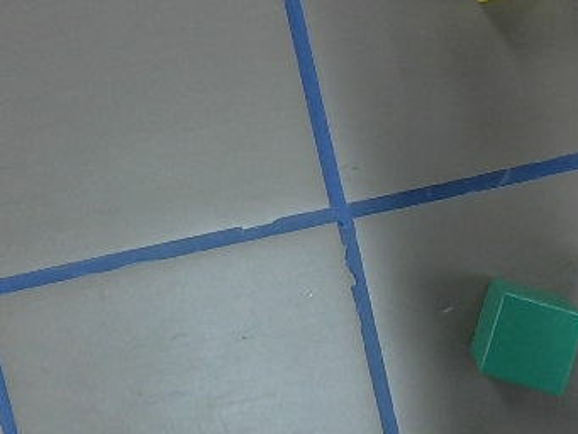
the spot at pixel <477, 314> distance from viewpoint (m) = 0.487
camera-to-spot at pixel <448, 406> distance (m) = 0.495
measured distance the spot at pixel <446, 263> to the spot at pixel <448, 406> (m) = 0.092
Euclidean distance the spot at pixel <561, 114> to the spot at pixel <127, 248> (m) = 0.283
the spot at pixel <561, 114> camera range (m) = 0.469
